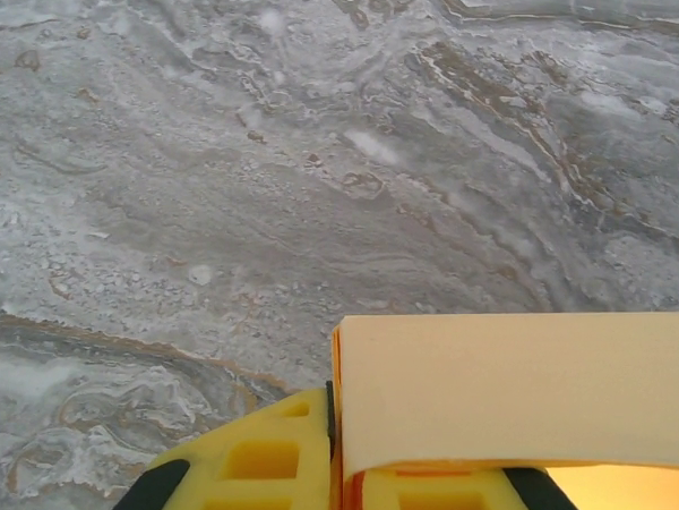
extra depth of the surface at column 106, row 108 over the surface at column 470, row 328	16.0 cm
